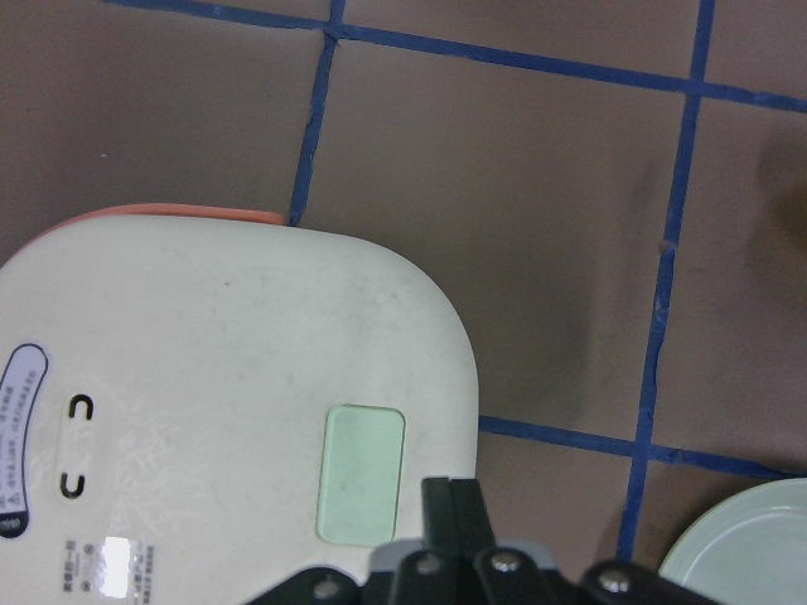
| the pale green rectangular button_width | 2.6 cm. |
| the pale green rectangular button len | 4.5 cm. |
